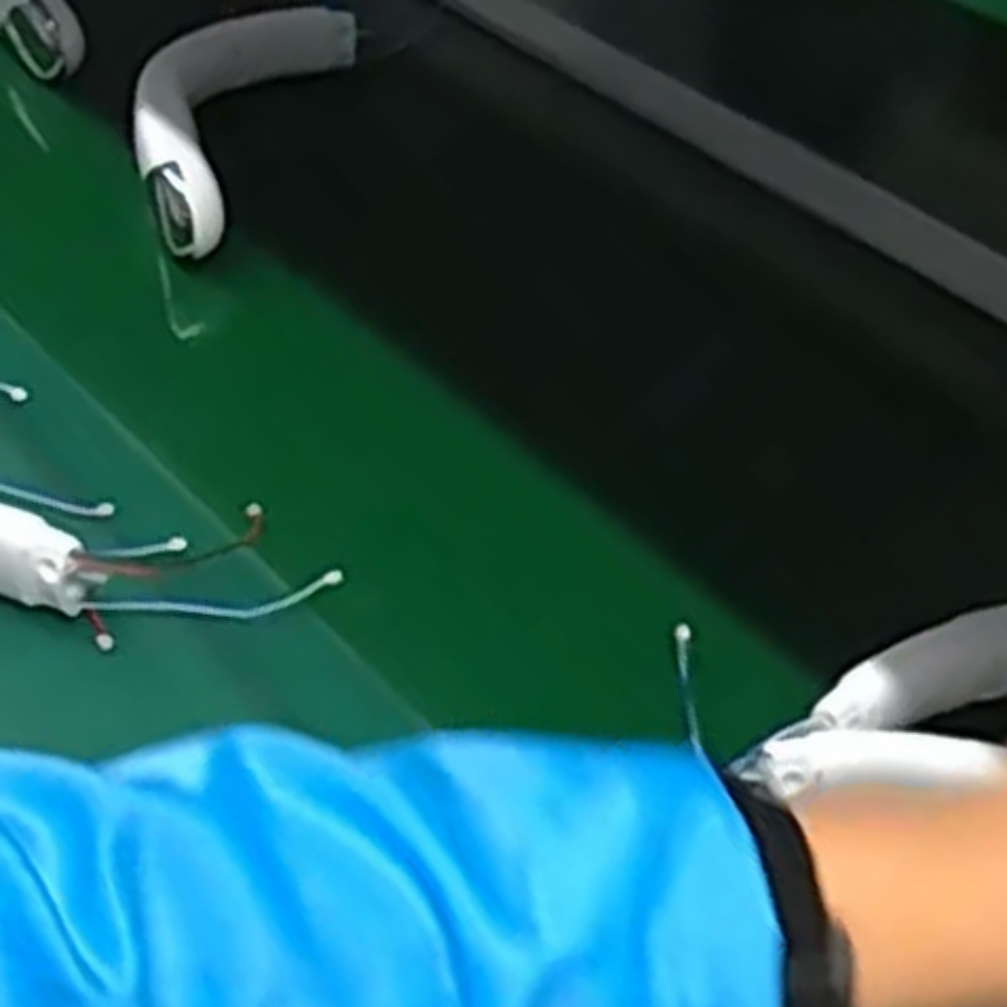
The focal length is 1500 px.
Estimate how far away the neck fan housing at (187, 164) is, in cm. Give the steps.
Edges: (348, 12), (169, 255)
True span ≈ 16.9 cm
Span in pixels = √((348 - 169)² + (255 - 12)²) = 302 px
Distance from the camera = focal length × true span / span in pixels = 1500 × 16.9 / 302 = 83.9 cm
